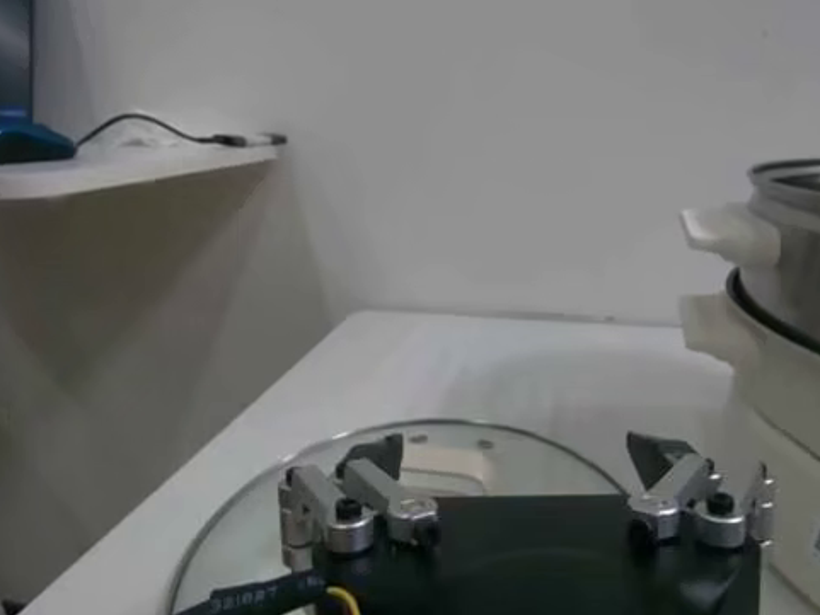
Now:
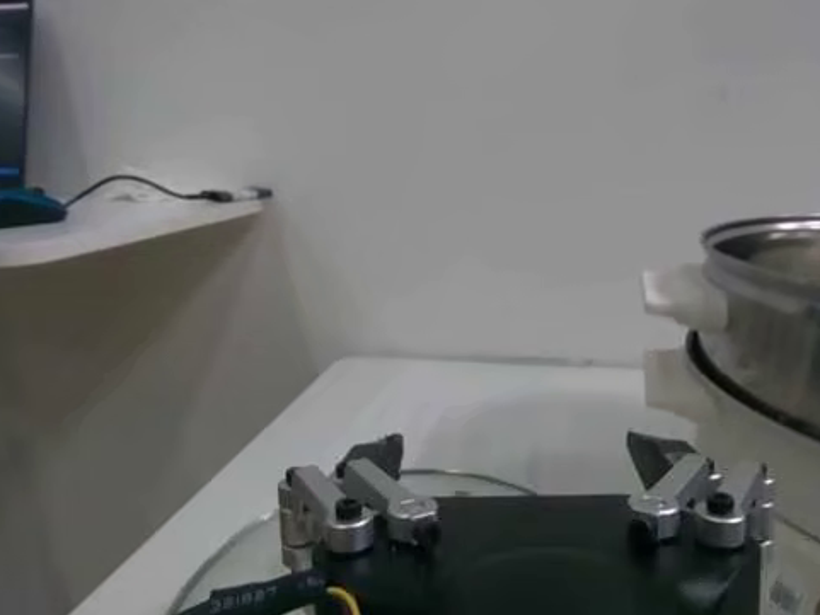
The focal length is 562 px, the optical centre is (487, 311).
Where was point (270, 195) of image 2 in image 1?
[284, 141]
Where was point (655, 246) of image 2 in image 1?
[684, 197]
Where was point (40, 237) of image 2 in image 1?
[46, 171]
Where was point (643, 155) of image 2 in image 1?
[675, 100]
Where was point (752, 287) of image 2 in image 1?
[807, 215]
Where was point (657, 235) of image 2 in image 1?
[686, 186]
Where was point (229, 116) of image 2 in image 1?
[241, 57]
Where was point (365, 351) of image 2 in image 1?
[381, 305]
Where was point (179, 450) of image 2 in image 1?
[194, 403]
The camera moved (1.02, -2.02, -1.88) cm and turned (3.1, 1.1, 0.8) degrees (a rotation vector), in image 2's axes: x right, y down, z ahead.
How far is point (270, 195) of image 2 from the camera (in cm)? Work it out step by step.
Match in image 1: (284, 141)
Lens distortion: small
Without the rotation = (284, 141) rotated by (-3.1, -1.1, -0.8) degrees = (273, 175)
Parallax in y = 175 - 195 = -20 px
Pixels from centre = 175 - 311 = -136 px
Depth = (focal length * move down - pixels from centre * move ahead) / parallax = (562 * (-2.02) - (-136) * (-1.88)) / (-20) = (-1135.24 - 255.68) / (-20) = -1390.92 / (-20) = 69.5 cm
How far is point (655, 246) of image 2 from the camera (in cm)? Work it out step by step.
Match in image 1: (684, 197)
Lens distortion: small
Without the rotation = (684, 197) rotated by (-3.1, -1.1, -0.8) degrees = (669, 226)
Parallax in y = 226 - 246 = -20 px
Pixels from centre = 226 - 311 = -85 px
Depth = (focal length * move down - pixels from centre * move ahead) / parallax = (562 * (-2.02) - (-85) * (-1.88)) / (-20) = (-1135.24 - 159.8) / (-20) = -1295.04 / (-20) = 64.8 cm
